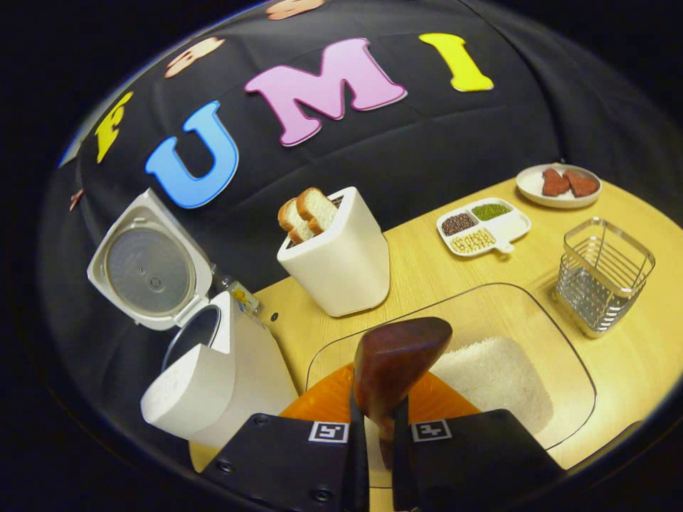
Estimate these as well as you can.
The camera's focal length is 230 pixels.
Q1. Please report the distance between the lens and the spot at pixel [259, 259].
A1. 0.668 m

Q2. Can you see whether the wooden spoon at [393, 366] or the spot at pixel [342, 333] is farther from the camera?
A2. The spot at pixel [342, 333]

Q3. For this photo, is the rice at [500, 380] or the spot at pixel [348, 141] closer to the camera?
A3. The rice at [500, 380]

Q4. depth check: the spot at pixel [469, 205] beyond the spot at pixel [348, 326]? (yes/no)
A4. Yes

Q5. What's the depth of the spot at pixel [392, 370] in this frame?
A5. 0.067 m

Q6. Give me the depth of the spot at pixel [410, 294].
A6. 0.340 m

